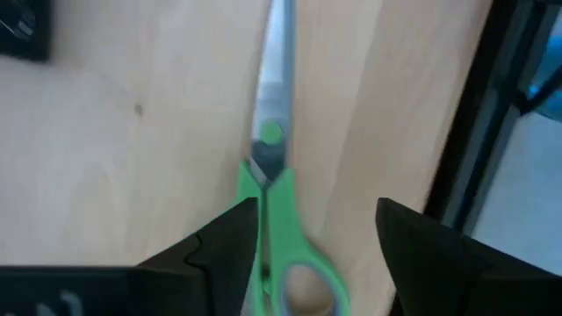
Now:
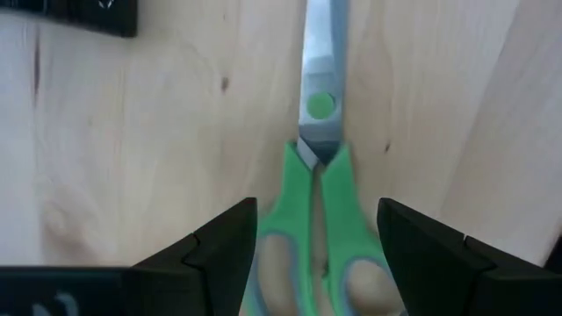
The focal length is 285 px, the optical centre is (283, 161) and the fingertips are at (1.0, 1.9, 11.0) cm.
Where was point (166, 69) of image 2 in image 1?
[79, 93]
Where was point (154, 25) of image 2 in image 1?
[67, 52]
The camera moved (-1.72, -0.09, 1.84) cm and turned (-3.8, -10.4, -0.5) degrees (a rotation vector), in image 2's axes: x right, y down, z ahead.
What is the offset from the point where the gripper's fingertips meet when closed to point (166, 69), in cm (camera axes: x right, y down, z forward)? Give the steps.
Same point in image 1: (79, 93)
Lens distortion: small, but the shift is too small to rely on once the turn is undone
Depth: about 11.5 cm
Right of the camera = (x - centre x) * depth / focal length = (166 - 283) * 11.5 / 285 = -4.7 cm
Down from the camera = (y - centre y) * depth / focal length = (69 - 161) * 11.5 / 285 = -3.7 cm
From the fingertips = (right, down, depth) - fingertips = (-4.7, -3.7, 11.5) - (1.0, 1.9, 11.0) = (-5.7, -5.6, 0.5) cm
Between the fingers? no
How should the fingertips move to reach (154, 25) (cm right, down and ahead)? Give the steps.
Same point in image 1: (67, 52)
Lens distortion: small, but the shift is too small to rely on once the turn is undone
Depth: about 11.1 cm
Right of the camera = (x - centre x) * depth / focal length = (154 - 283) * 11.1 / 285 = -5.0 cm
Down from the camera = (y - centre y) * depth / focal length = (25 - 161) * 11.1 / 285 = -5.3 cm
From the fingertips = (right, down, depth) - fingertips = (-5.0, -5.3, 11.1) - (1.0, 1.9, 11.0) = (-6.0, -7.2, 0.1) cm
Between the fingers? no
